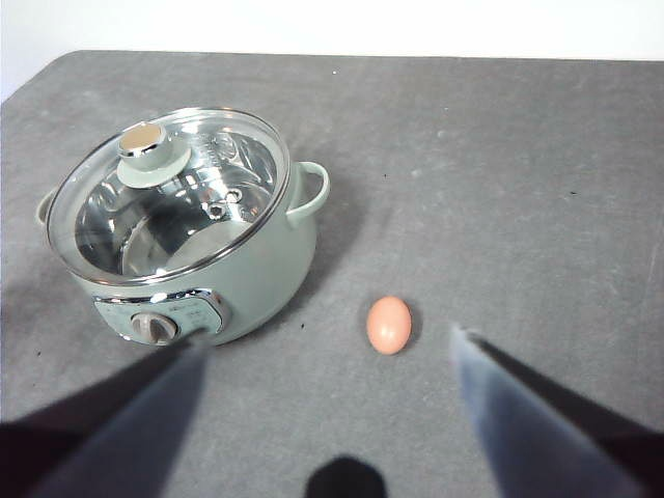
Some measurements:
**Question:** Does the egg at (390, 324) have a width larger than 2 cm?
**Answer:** yep

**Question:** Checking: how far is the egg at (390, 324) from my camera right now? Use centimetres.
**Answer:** about 43.8 cm

